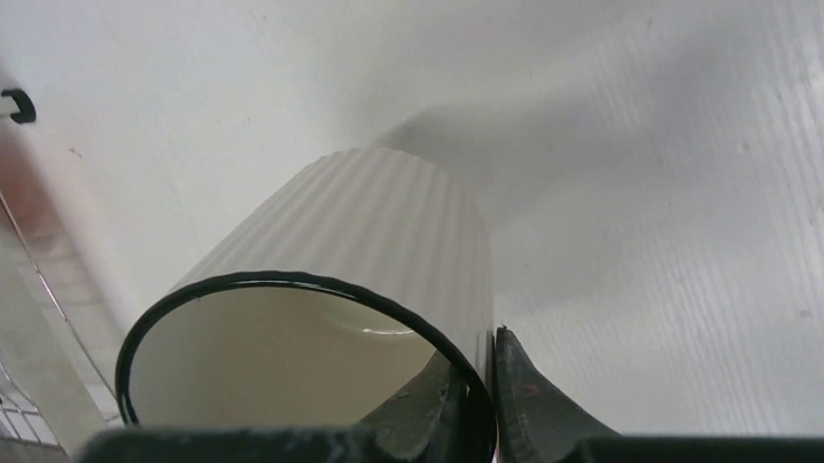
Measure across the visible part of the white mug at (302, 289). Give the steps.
True size ≈ 7.0 cm
Opposite edges: (182, 280), (491, 304)
Size in pixels = √((491 − 182)² + (304 − 280)²) = 310 px
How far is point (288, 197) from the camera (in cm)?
12.2
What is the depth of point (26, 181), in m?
0.38
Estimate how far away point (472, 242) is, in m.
0.14
